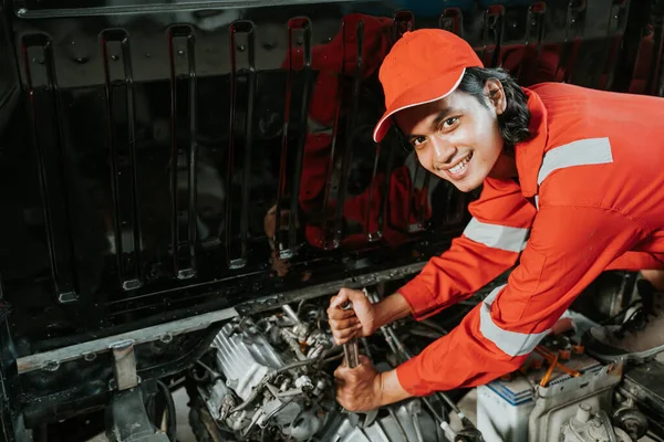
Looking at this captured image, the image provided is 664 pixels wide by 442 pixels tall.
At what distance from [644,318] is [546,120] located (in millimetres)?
1030

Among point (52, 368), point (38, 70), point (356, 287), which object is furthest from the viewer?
point (356, 287)

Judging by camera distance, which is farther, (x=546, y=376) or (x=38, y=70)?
(x=546, y=376)

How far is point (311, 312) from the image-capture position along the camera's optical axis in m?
2.33

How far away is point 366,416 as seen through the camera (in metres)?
2.15

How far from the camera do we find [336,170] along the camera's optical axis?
214 centimetres

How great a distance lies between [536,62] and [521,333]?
0.94 m

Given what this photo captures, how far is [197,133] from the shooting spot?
1831 millimetres

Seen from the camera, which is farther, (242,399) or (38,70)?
(242,399)

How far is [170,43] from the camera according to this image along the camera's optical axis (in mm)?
1679

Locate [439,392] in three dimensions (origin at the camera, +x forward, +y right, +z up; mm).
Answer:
(2279, 364, -581)

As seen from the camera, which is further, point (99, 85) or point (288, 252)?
point (288, 252)

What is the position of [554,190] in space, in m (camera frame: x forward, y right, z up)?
(1.75, 0.58, 0.08)

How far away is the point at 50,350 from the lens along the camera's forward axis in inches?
75.0

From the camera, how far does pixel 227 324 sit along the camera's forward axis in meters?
2.17

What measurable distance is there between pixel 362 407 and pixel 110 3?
4.45 ft

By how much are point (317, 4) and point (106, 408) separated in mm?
1316

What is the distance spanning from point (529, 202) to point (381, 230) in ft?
1.66

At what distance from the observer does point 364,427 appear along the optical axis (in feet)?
7.11

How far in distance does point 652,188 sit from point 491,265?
681mm

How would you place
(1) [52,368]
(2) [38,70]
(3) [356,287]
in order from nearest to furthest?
(2) [38,70] < (1) [52,368] < (3) [356,287]

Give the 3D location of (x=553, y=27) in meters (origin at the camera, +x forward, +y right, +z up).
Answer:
(2.22, 0.73, 0.64)

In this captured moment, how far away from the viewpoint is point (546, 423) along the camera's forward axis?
218cm
